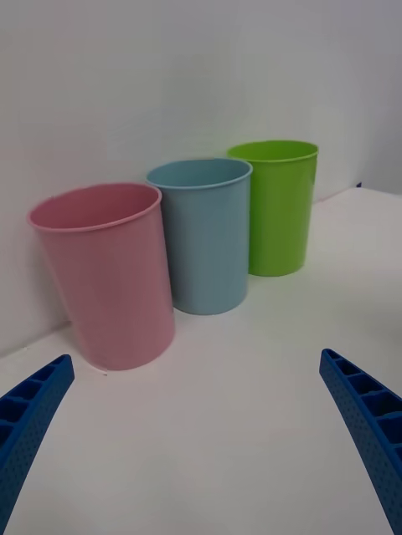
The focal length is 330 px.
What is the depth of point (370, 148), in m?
0.99
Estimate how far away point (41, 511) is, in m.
0.32
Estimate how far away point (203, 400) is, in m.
0.41
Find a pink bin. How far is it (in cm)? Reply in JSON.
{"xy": [108, 276], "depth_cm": 38.2}
